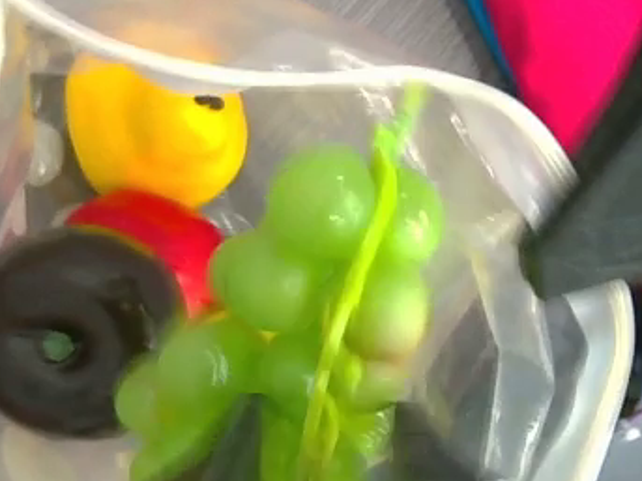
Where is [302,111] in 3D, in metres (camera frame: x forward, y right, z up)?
(0.379, -0.009, 0.064)

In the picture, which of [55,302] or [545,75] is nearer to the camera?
[55,302]

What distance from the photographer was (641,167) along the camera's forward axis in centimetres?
13.9

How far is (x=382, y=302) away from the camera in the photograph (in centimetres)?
13.9

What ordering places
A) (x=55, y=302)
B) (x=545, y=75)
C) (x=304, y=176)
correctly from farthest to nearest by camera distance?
(x=545, y=75), (x=55, y=302), (x=304, y=176)

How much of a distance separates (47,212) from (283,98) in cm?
12.9

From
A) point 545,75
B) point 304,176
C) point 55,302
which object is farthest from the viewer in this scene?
point 545,75

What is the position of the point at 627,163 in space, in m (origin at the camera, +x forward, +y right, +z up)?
(0.138, 0.058, 0.014)

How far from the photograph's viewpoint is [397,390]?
143mm

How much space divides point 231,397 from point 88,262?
0.260 ft

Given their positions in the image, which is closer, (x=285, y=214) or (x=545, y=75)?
(x=285, y=214)

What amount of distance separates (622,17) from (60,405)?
0.406 meters

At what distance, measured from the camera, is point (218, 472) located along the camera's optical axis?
0.326 feet

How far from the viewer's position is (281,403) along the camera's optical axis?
141mm

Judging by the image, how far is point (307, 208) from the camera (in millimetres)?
139

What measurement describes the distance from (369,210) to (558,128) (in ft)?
1.183

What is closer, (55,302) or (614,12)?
(55,302)

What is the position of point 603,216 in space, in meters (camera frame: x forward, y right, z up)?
(0.142, 0.055, 0.005)

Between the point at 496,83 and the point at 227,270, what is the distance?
1.209 ft

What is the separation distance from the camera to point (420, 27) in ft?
1.450

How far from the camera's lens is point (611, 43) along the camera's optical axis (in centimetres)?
45.6

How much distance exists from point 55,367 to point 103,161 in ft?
0.289

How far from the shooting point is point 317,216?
0.453 feet
